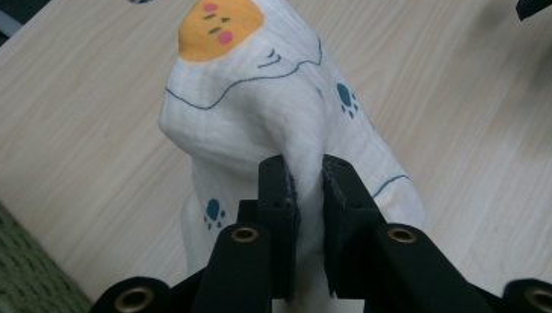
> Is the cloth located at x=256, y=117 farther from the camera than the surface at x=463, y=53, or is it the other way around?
surface at x=463, y=53
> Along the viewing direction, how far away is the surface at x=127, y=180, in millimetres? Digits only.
288
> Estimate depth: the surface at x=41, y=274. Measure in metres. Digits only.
0.235
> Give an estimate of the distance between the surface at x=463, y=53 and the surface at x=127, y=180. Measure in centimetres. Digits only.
32.9
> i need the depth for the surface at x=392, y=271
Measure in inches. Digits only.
2.4
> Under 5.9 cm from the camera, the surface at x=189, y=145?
no
